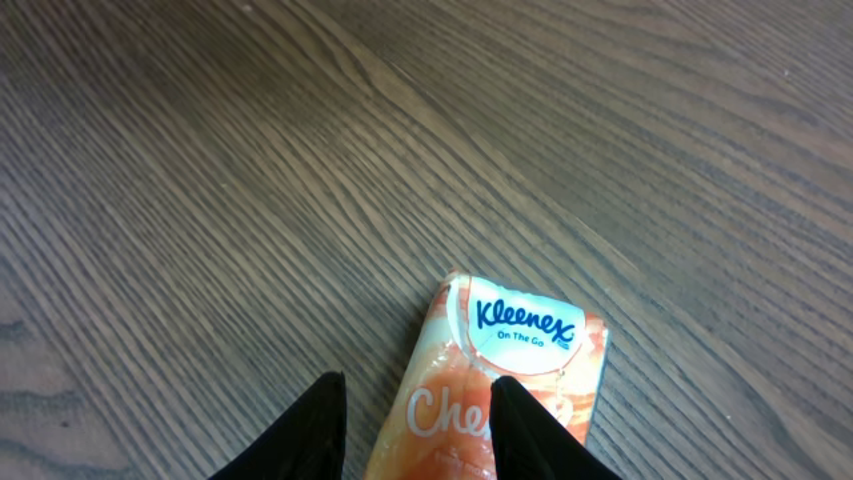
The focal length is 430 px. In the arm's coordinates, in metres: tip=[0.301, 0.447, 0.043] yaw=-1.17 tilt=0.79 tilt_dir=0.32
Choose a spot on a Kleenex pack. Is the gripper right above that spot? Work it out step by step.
Kleenex pack: pixel (525, 327)
Going straight down, the gripper lands at: (415, 397)
Offset right in the picture ≈ 0.032 m
Offset up in the picture ≈ 0.019 m
Picture right, in the arm's axes = (cos(yaw), sin(yaw)) = (cos(-1.17), sin(-1.17)) = (0.390, -0.921)
Picture up, in the arm's axes = (-sin(yaw), cos(yaw)) = (0.921, 0.390)
Move = offset right · picture right + offset up · picture up = 0.032 · (0.390, -0.921) + 0.019 · (0.921, 0.390) = (0.030, -0.022) m
New position = tip + move = (0.301, 0.447) + (0.030, -0.022) = (0.331, 0.425) m
Distance to move = √(0.030² + (-0.022)²) = 0.037 m
Lined up (within 0.02 m)? 0.037 ≥ 0.02, so no
